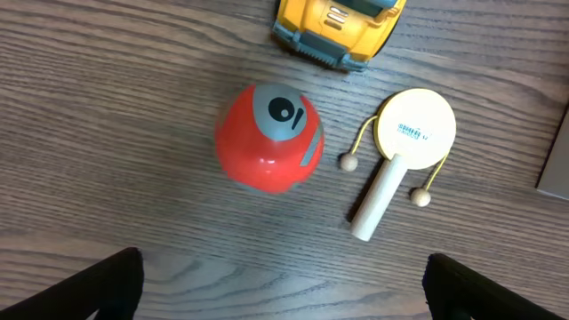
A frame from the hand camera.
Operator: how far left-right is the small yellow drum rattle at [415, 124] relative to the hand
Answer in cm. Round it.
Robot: Best guess: 8 centimetres to the right.
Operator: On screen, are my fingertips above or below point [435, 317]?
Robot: In the photo, the fingertips are above point [435, 317].
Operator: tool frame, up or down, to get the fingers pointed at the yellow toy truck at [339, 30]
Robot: Shift up.
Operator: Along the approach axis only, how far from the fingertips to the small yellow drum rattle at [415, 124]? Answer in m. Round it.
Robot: That'd be 0.10 metres.
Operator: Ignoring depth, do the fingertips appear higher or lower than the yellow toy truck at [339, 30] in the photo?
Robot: The fingertips are lower in the photo.
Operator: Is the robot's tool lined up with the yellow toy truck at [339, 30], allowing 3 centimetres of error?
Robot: no
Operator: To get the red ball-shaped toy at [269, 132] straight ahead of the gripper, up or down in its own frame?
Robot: It's up.
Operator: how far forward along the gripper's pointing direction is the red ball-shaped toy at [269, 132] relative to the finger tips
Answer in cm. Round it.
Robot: 5 centimetres ahead.
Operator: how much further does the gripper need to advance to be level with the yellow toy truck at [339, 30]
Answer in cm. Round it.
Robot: 8 centimetres ahead.
